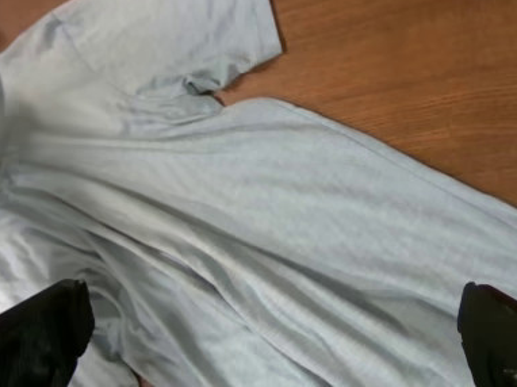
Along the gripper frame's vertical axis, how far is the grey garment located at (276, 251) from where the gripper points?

6.3 inches down

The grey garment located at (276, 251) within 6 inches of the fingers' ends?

no

